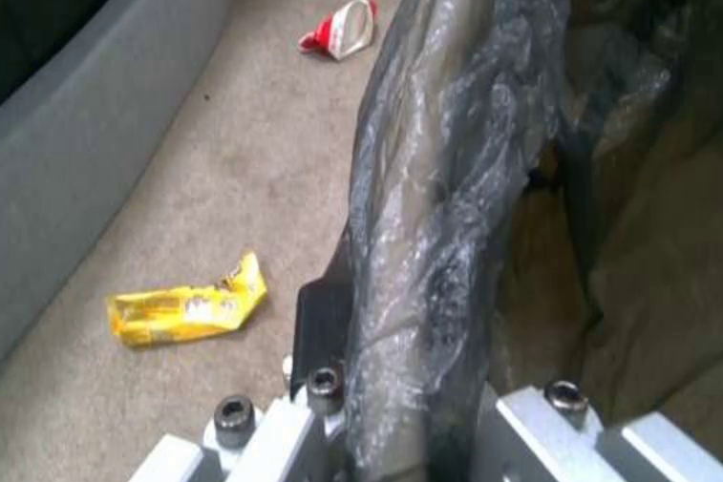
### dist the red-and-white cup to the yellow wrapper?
About 54.0 cm, straight-line.

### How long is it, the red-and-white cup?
My estimate is 14.2 cm.

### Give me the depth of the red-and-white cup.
Its depth is about 91.5 cm.

